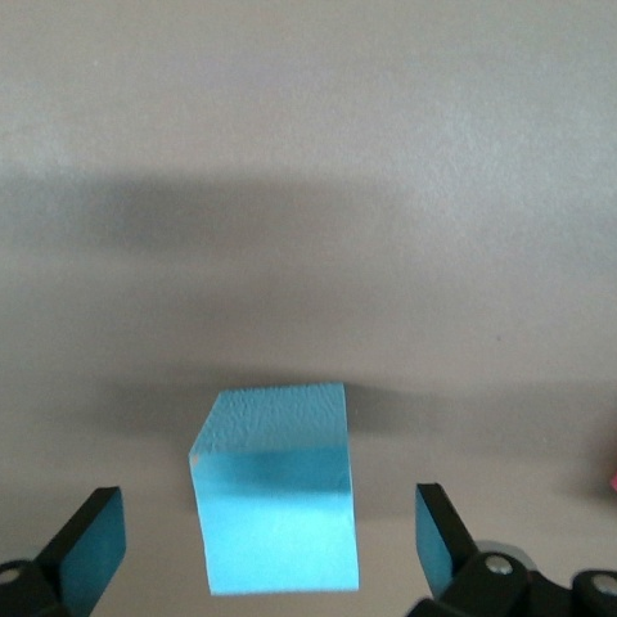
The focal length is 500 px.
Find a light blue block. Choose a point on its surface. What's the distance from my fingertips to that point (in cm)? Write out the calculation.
Where the fingertips would meet: pixel (271, 491), depth ~ 16.4 cm
Light blue block: pixel (275, 501), depth ~ 17.4 cm
Forward = object depth - fingertip depth = 17.4 - 16.4 = 1.0 cm
Right of the fingertips ~ 0.1 cm
Down from the fingertips ~ 0.8 cm
Distance = sqrt(forward**2 + right**2 + down**2) = sqrt(1.0**2 + 0.1**2 + 0.8**2) = 1.3 cm
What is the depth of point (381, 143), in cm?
20.5
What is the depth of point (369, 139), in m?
0.205
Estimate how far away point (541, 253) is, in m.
0.213
